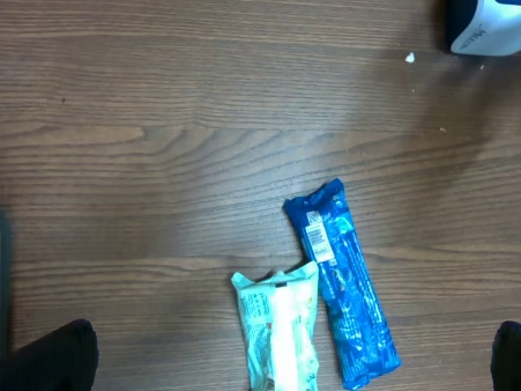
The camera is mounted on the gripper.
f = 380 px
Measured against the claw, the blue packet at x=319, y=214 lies right.
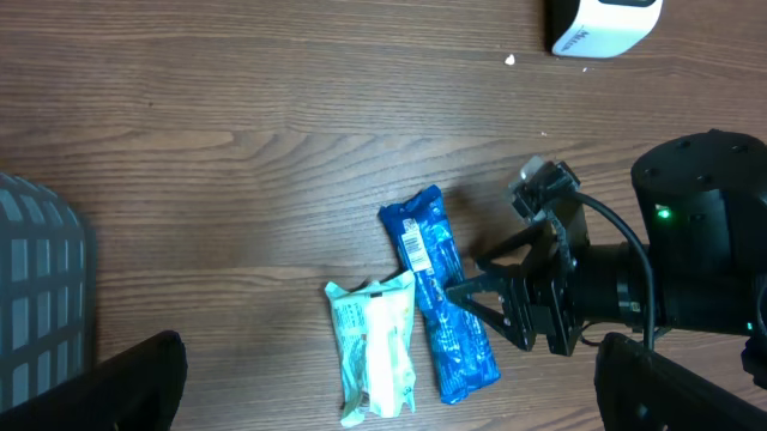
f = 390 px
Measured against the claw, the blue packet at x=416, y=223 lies right.
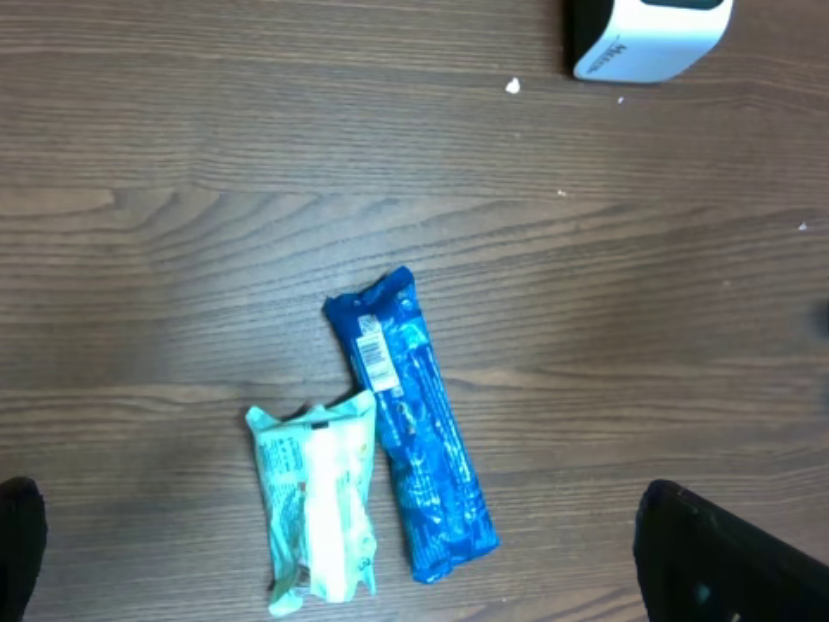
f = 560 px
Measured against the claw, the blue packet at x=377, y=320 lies right.
